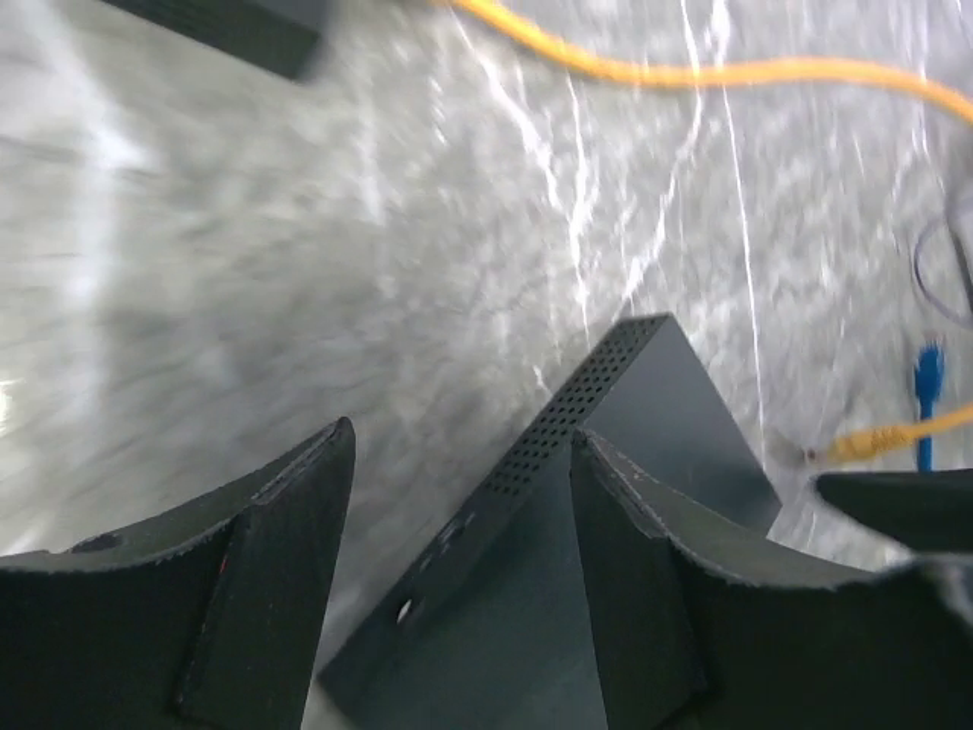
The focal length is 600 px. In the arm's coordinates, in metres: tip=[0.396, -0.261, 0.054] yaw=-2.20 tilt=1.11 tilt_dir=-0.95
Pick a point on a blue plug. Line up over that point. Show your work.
Blue plug: at (931, 365)
Going straight down, the gripper lands at: (405, 440)
Error right in the image ≈ 0.354 m
Error up in the image ≈ 0.051 m
Image right, in the arm's axes = (cos(yaw), sin(yaw)) = (cos(-2.20), sin(-2.20)) = (-0.589, -0.808)
Image up, in the arm's axes = (-sin(yaw), cos(yaw)) = (0.808, -0.589)
Move = error right × image right + error up × image up = 0.354 × (-0.589, -0.808) + 0.051 × (0.808, -0.589) = (-0.167, -0.316) m
New position = tip + move = (0.396, -0.261) + (-0.167, -0.316) = (0.229, -0.577) m
Length of the move = √((-0.167)² + (-0.316)²) = 0.357 m
Lined up before moving (within 0.02 m)? 0.357 ≥ 0.02, so no
